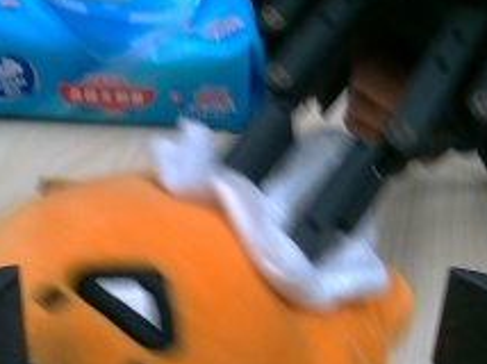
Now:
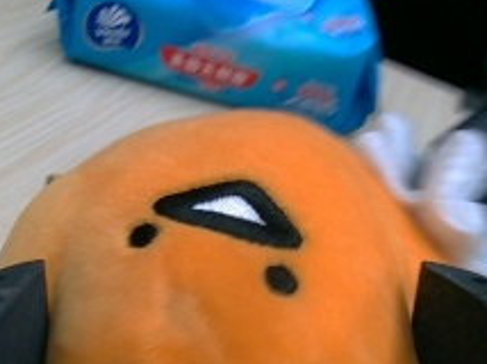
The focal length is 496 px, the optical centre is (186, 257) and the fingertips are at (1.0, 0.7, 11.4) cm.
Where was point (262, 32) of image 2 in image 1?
[147, 53]
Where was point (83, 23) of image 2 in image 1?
out of view
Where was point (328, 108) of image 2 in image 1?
[226, 106]
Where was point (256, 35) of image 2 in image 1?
[141, 56]
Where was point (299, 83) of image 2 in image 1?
[193, 89]
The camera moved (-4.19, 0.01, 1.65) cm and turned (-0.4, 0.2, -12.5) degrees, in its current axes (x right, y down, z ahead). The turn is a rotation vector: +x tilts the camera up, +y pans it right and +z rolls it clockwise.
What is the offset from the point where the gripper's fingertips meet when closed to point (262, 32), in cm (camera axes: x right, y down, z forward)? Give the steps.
In image 1: (147, 53)
Lens distortion: small
Corrected for the turn = (147, 53) rotated by (0.4, -0.2, 12.5) degrees = (191, 45)
Parallax in x = 191 - 262 = -71 px
Pixels from centre = 191 - 186 = 5 px
Depth = (focal length × move right - pixels from centre × move ahead) / parallax = (496 × (-4.19) - 5 × 1.65) / (-71) = (-2078.24 - 8.25) / (-71) = -2086.49 / (-71) = 29.4 cm
Right of the camera = (x - centre x) × depth / focal length = (262 - 186) × 29.4 / 496 = 4.5 cm
Down from the camera = (y - centre y) × depth / focal length = (32 - 257) × 29.4 / 496 = -13.3 cm
Offset = (right, down, depth) - fingertips = (4.5, -13.3, 29.4) - (1.0, 0.7, 11.4) = (3.5, -14.0, 18.0) cm
Between the fingers? no
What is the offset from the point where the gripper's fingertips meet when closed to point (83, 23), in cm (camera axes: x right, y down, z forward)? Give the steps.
In image 1: out of view, so can't triangulate
Estimated depth ≈ 29.7 cm
Right of the camera ≈ -6.3 cm
Down from the camera ≈ -14.1 cm
Offset = (right, down, depth) - fingertips = (-6.3, -14.1, 29.7) - (1.0, 0.7, 11.4) = (-7.3, -14.8, 18.3) cm
Between the fingers? no
